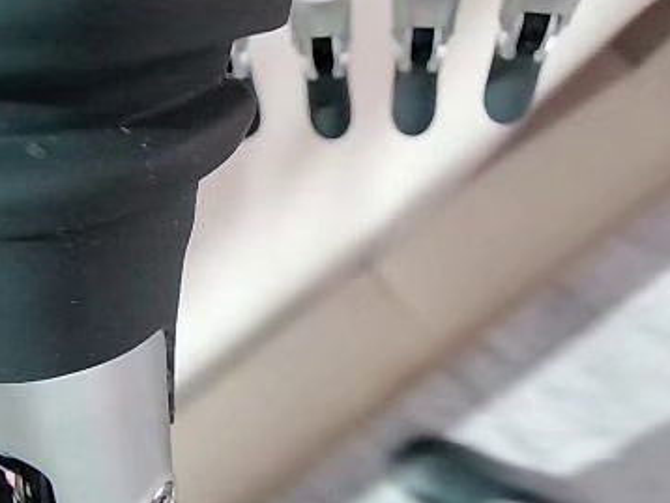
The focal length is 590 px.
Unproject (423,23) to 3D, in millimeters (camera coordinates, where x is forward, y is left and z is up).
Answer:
(153, -23, 58)

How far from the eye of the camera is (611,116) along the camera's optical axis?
405 mm

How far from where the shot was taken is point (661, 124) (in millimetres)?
403

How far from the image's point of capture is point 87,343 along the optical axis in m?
0.061

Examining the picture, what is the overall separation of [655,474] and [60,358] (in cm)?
59.4

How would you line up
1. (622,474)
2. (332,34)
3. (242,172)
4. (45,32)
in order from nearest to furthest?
(45,32) < (332,34) < (242,172) < (622,474)

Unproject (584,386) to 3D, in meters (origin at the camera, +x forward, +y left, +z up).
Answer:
(0.568, -0.241, -0.130)

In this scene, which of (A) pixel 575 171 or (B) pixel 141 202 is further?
(A) pixel 575 171

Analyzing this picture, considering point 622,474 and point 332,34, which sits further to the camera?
point 622,474

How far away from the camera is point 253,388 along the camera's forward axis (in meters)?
0.390

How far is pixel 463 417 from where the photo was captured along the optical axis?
581 mm

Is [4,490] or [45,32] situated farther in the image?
[4,490]

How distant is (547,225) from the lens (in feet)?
1.309

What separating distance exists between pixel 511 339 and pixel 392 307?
10.01 inches

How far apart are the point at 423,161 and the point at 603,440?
35.2cm

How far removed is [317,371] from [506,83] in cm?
25.6

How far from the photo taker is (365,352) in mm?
392

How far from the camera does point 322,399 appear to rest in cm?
39.0

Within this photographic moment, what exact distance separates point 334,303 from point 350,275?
0.022m

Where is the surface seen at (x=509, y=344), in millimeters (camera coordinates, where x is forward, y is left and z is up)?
(597, -178, -95)

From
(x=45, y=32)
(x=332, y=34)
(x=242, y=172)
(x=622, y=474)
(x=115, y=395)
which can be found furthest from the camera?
(x=622, y=474)

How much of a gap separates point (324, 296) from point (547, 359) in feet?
0.979

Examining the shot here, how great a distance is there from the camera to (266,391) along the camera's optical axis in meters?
0.389
